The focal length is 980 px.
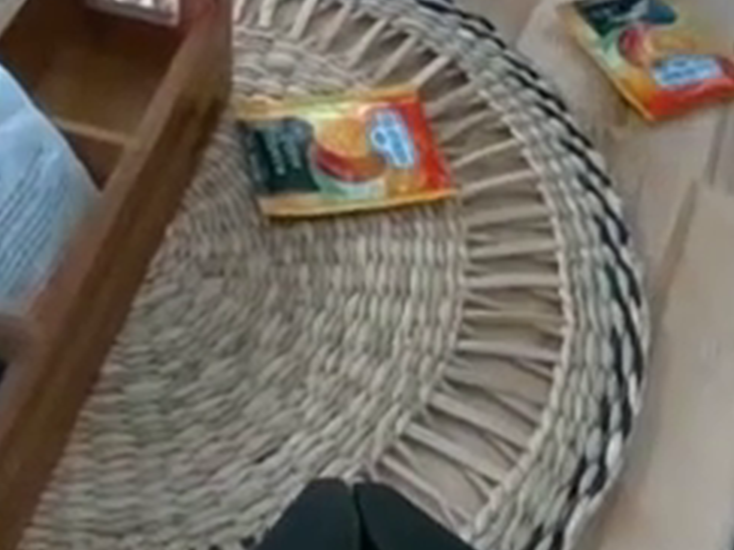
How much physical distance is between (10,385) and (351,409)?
0.114 m

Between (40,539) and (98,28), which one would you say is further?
(98,28)

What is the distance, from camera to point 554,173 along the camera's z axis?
1.316 feet

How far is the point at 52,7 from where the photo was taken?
36.7 cm

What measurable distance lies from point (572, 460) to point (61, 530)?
6.56 inches

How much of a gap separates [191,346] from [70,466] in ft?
0.198

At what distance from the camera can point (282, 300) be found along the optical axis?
13.99 inches

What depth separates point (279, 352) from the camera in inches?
13.44

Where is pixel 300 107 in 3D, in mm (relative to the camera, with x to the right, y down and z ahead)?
(-28, -67, 406)

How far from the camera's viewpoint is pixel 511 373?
34.6 centimetres

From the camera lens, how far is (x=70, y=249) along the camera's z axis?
1.005 ft

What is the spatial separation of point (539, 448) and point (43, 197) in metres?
0.182

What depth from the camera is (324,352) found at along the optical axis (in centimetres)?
34.3

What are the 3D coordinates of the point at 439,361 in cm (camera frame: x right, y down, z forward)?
(2.5, 3.1, 34.7)

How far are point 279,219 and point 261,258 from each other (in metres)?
0.020

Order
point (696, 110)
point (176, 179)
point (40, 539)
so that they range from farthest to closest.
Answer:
1. point (696, 110)
2. point (176, 179)
3. point (40, 539)

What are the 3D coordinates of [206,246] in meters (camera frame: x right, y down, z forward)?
(-0.061, -0.010, 0.367)

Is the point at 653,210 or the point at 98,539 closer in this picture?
the point at 98,539

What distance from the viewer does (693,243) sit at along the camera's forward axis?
39.6cm

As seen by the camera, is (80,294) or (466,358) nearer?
(80,294)

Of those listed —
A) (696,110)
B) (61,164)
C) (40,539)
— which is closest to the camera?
(40,539)

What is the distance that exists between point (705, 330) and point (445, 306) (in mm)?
96

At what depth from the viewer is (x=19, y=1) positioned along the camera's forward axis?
35.2 cm
